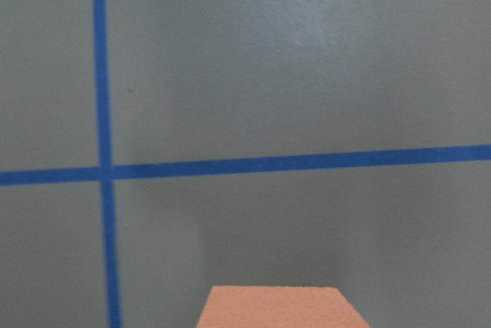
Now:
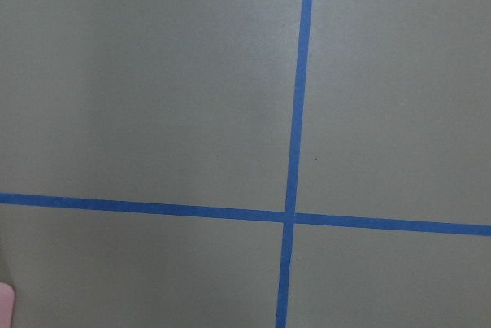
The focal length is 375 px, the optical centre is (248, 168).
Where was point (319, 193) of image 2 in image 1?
[141, 134]
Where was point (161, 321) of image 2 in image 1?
out of view
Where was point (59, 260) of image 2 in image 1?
out of view
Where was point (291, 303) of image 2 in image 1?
[122, 285]
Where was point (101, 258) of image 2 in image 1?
out of view
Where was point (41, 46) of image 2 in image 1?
out of view
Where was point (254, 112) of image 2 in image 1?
[45, 44]
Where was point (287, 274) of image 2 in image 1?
[112, 247]
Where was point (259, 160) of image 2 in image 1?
[60, 104]
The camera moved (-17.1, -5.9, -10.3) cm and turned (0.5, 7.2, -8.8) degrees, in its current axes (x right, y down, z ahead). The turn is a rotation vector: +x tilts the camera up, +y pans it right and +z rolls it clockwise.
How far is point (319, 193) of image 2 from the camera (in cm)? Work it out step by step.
Same point in image 1: (141, 134)
Lens distortion: small
With the camera's turn undone = (141, 134) rotated by (-0.5, -7.2, 8.8) degrees = (95, 115)
Disparity in x = 95 − 319 = -224 px
Pixels from centre = 95 − 248 = -153 px
Depth = (focal length × move right − pixels from centre × move ahead) / disparity = (375 × (-17.1) − (-153) × (-10.3)) / (-224) = (-6412.5 − 1575.9) / (-224) = -7988.4 / (-224) = 35.7 cm
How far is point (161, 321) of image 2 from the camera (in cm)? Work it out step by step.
Same point in image 1: out of view, so can't triangulate
Estimated depth ≈ 34.4 cm
